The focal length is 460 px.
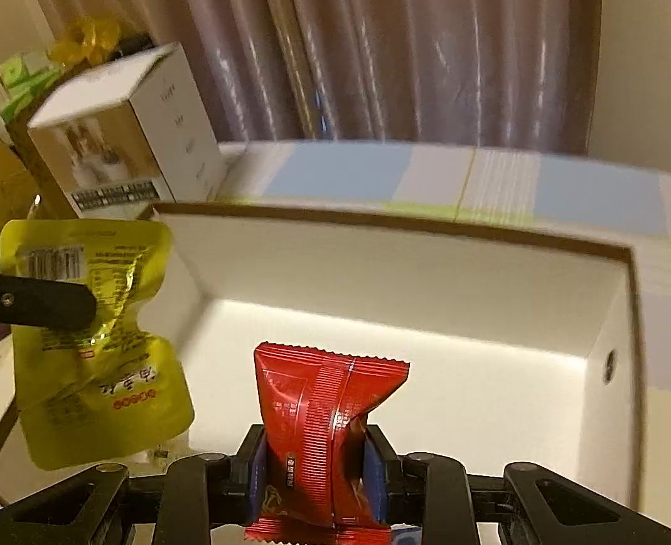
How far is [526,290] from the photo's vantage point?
300 mm

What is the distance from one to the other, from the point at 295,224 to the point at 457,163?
0.273 meters

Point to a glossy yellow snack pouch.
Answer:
(96, 342)

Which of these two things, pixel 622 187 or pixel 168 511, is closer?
pixel 168 511

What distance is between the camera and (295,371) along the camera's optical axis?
4.58 inches

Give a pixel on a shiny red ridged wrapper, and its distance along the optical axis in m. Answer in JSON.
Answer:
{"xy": [322, 442], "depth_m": 0.106}

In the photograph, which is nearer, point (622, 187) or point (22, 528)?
point (22, 528)

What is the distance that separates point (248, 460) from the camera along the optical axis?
96mm

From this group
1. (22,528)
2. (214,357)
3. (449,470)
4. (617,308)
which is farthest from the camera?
(214,357)

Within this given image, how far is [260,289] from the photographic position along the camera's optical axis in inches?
14.96

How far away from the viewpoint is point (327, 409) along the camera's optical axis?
109 millimetres

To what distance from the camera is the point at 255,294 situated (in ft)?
1.271

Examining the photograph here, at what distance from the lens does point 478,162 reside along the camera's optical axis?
20.03 inches

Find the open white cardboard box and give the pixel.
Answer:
(441, 266)

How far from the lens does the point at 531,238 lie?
272 mm

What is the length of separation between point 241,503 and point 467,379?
0.271 metres

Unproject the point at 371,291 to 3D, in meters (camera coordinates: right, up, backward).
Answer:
(0.027, -0.014, -0.345)

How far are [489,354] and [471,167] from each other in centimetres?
24.4

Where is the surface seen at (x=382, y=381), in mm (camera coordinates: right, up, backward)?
(12, -27, -114)

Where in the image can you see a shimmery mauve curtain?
(378,15)

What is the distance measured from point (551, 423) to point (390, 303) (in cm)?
14.9
